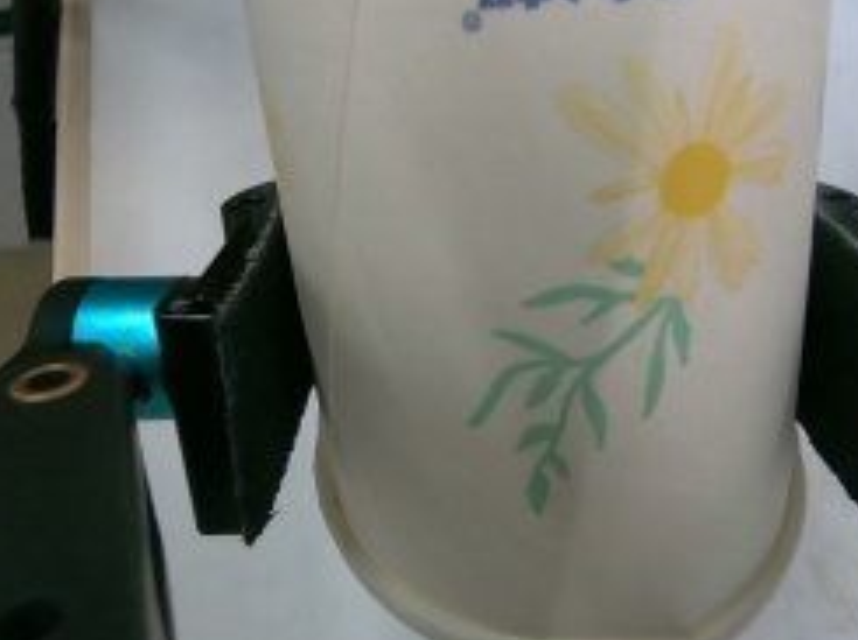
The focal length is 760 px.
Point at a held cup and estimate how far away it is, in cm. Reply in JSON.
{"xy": [530, 257], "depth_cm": 7.1}
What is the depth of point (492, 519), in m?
0.08
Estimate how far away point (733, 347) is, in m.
0.08
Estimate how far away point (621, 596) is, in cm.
8.5
